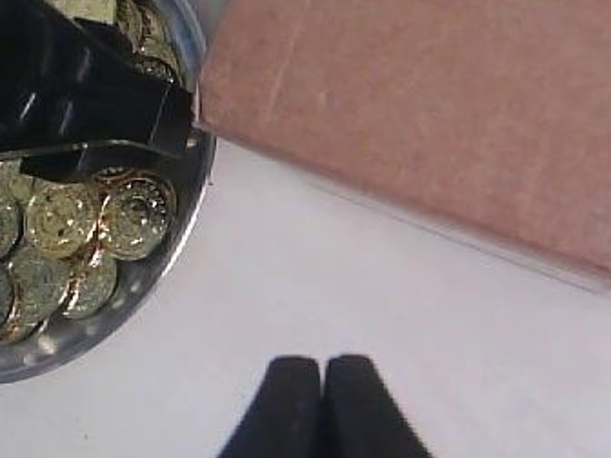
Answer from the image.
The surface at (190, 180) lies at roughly 36 centimeters from the camera.
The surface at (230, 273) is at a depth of 36 centimeters.
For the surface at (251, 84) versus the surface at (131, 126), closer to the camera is the surface at (251, 84).
